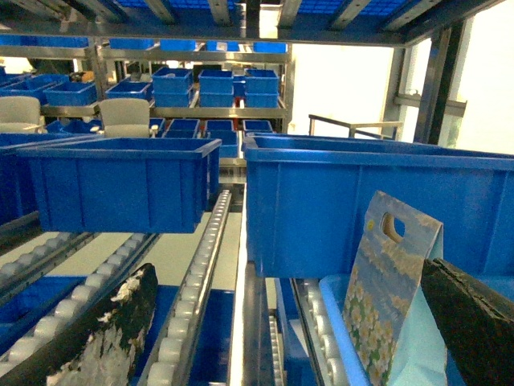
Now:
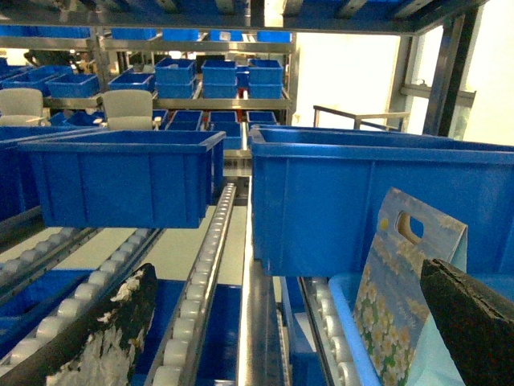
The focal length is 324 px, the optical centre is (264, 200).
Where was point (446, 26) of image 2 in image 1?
[433, 38]
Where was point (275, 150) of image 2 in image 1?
[268, 155]
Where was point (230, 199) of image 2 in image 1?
[225, 206]
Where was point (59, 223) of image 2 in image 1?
[57, 227]
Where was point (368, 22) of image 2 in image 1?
[359, 34]
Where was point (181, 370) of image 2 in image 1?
[176, 366]
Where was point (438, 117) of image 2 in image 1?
[427, 126]
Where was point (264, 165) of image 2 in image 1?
[257, 169]
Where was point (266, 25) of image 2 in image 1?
[261, 36]
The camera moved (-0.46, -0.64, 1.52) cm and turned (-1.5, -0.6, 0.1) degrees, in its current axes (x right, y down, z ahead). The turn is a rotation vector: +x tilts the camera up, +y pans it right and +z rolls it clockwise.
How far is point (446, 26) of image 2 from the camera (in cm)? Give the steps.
Match in image 1: (433, 38)
Lens distortion: small
Without the rotation = (433, 38) rotated by (1.5, 0.6, -0.1) degrees = (439, 26)
Shift in x = 439 − 446 = -7 px, too small to triangulate
Estimated depth ≈ 78.9 cm
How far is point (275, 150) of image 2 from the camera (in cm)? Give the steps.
Match in image 1: (268, 155)
Lens distortion: small
Without the rotation = (268, 155) rotated by (1.5, 0.6, -0.1) degrees = (271, 146)
Shift in x = 271 − 275 = -4 px, too small to triangulate
Estimated depth ≈ 36.1 cm
